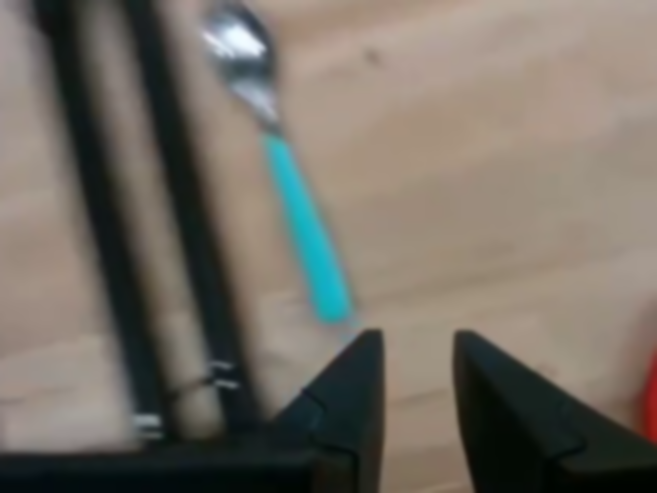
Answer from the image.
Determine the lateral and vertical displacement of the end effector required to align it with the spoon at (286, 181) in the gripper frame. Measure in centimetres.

left: 6.6 and up: 0.3

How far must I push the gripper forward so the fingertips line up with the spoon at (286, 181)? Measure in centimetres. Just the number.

20.2

